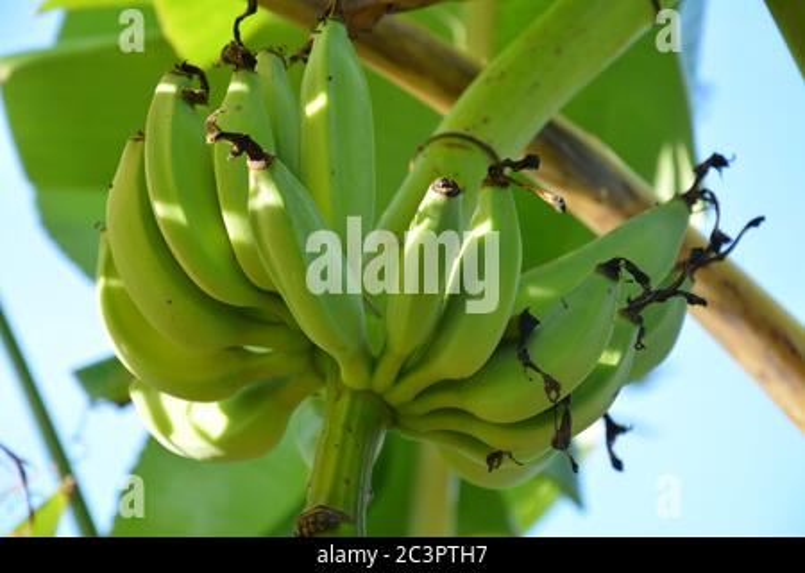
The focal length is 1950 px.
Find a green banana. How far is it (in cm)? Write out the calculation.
Pixel: (296, 264)
Opposite edges: (253, 149), (362, 387)
Size in pixels = sqrt((362 - 253)**2 + (387 - 149)**2) = 262 px
True size ~ 13.7 cm
Depth = focal length * true size / size in pixels = 1950 * 13.7 / 262 = 102.0 cm
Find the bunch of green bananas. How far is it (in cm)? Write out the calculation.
Pixel: (394, 346)
Opposite edges: (110, 212), (652, 367)
Size in pixels = sqrt((652 - 110)**2 + (367 - 212)**2) = 564 px
True size ~ 31.1 cm
Depth = focal length * true size / size in pixels = 1950 * 31.1 / 564 = 107.5 cm
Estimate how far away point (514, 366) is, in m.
1.055
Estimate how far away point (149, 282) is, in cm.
107.4
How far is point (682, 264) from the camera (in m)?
1.118
